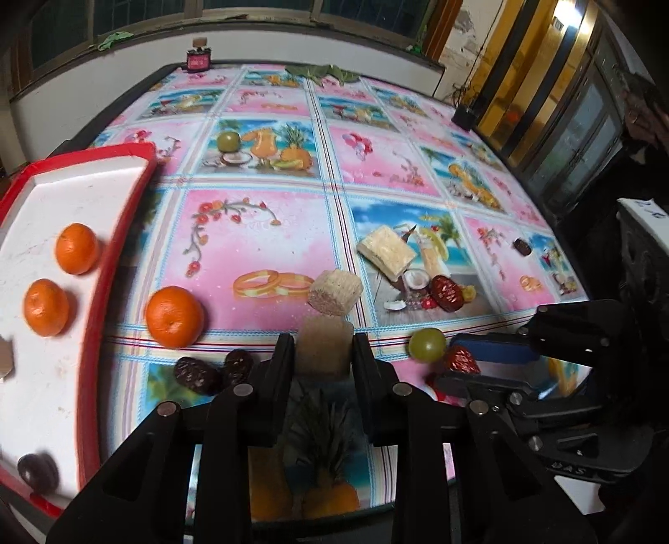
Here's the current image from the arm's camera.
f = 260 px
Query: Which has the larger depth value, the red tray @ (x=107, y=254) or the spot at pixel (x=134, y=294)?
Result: The spot at pixel (x=134, y=294)
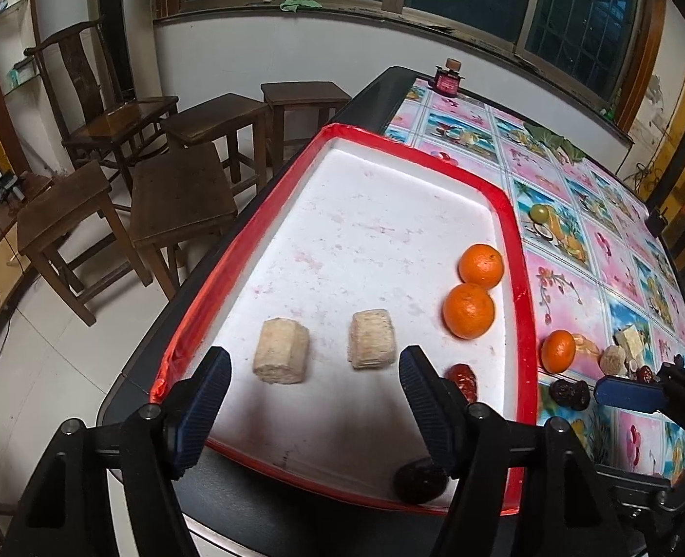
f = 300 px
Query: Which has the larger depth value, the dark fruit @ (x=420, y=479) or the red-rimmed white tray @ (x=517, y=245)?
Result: The red-rimmed white tray
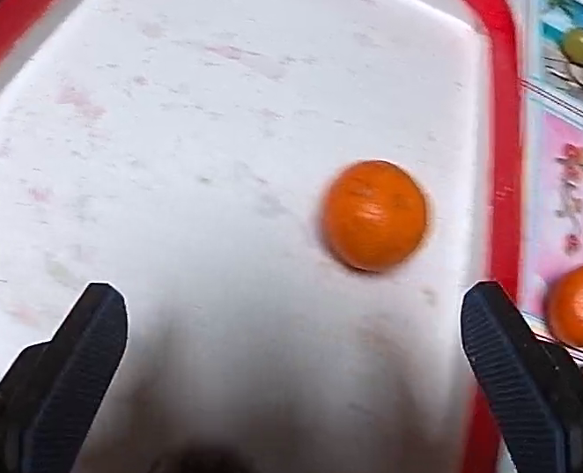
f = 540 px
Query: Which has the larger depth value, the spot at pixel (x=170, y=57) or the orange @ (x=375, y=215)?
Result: The spot at pixel (x=170, y=57)
